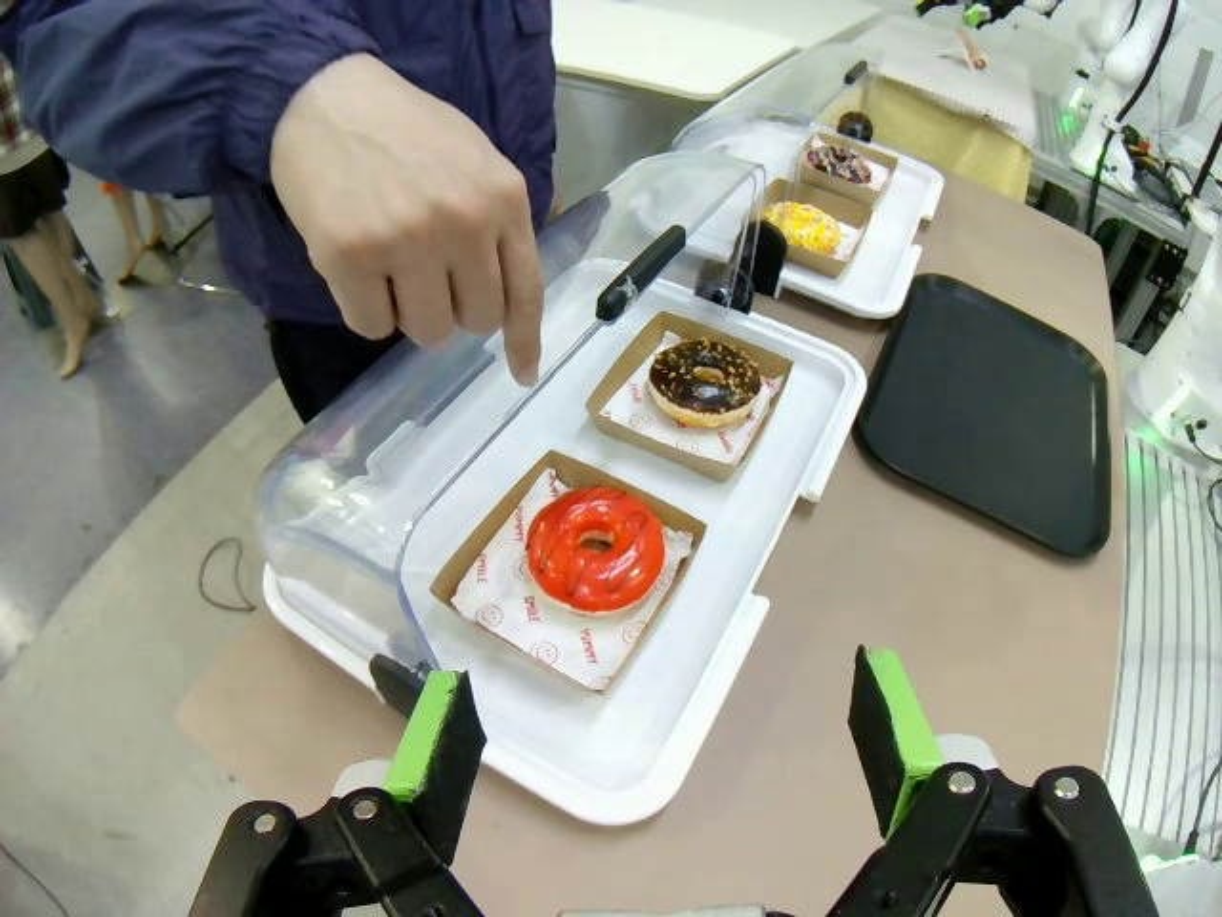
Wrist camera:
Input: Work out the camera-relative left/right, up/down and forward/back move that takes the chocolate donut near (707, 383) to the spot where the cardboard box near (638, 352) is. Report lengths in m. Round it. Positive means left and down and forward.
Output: (0.06, -0.03, 0.03)
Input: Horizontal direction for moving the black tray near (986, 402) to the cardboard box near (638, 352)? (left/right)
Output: left
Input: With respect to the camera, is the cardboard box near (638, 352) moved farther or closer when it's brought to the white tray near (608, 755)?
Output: closer
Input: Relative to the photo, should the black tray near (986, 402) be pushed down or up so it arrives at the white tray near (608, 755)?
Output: down
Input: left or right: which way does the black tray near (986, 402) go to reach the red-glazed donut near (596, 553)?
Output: left
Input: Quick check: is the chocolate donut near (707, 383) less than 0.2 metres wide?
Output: yes
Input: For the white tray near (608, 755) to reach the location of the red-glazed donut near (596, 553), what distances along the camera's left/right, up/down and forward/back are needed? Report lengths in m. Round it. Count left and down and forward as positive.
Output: (0.01, -0.12, 0.05)
